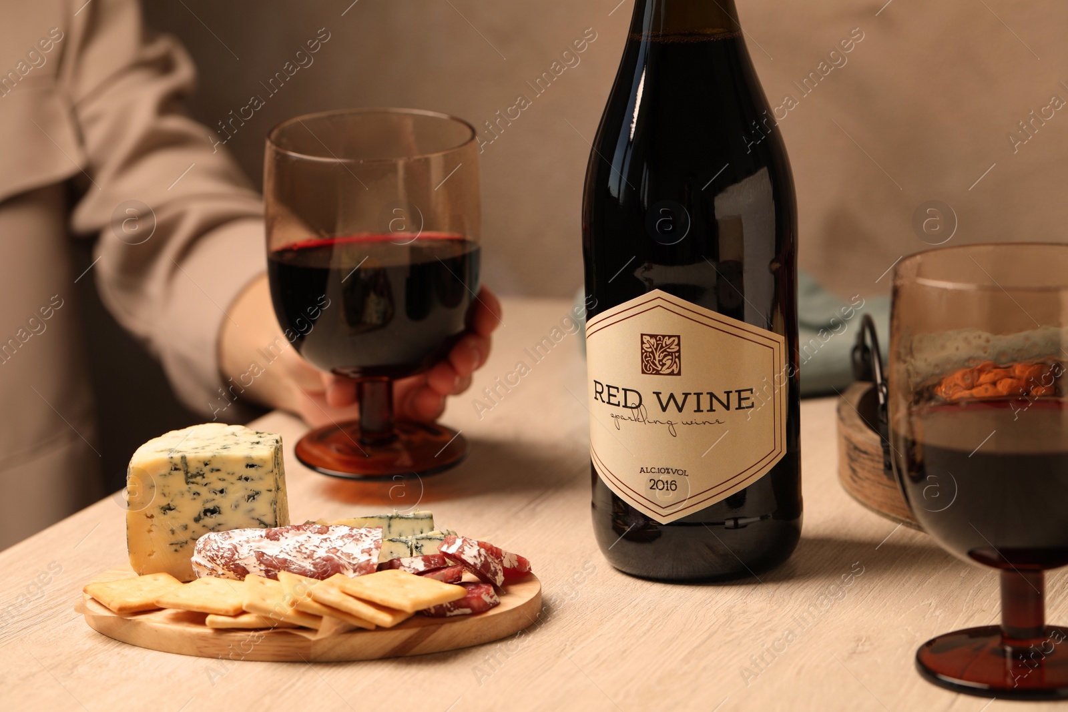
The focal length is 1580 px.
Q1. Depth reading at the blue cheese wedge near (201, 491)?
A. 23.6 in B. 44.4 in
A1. A. 23.6 in

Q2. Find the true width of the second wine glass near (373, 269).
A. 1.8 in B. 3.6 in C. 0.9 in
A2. B. 3.6 in

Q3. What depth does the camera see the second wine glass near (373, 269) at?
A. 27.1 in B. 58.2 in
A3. A. 27.1 in

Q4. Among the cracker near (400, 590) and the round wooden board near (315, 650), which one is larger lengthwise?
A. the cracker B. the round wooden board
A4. B. the round wooden board

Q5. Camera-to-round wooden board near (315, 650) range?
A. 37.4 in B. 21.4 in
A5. B. 21.4 in

